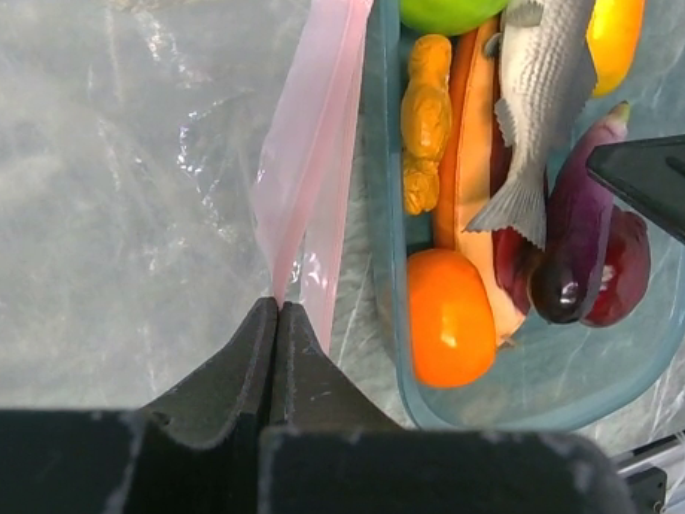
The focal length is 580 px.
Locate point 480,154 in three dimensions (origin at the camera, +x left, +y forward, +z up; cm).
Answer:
(-8.5, 36.7, 6.4)

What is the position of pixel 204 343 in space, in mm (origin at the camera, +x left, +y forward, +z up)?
(84, 350, -52)

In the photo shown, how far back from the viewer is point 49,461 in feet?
0.102

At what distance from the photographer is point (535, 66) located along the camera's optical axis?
1.094 ft

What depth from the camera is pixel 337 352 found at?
392mm

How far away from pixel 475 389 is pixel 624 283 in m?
0.134

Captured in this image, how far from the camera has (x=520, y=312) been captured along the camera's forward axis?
427 mm

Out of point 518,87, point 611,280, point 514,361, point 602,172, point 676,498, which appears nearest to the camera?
point 602,172

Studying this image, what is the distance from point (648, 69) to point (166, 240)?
0.399 m

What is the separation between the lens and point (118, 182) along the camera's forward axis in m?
0.308

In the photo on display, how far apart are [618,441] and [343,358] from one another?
0.320m

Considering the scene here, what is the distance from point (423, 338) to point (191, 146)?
17.1 cm

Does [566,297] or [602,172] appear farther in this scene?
[566,297]

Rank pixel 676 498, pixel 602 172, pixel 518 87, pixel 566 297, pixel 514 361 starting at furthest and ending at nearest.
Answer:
pixel 676 498 → pixel 514 361 → pixel 566 297 → pixel 518 87 → pixel 602 172

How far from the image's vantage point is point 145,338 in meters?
0.332

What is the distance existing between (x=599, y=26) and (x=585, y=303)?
0.175 meters

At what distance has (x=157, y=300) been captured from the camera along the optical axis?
33.1cm

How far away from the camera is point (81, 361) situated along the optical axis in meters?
0.318

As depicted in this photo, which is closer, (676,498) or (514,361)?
(514,361)

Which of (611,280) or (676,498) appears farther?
(676,498)

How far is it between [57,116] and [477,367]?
271mm

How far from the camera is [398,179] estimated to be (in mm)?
300

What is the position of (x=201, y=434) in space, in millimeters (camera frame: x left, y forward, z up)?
(17, 68, -21)
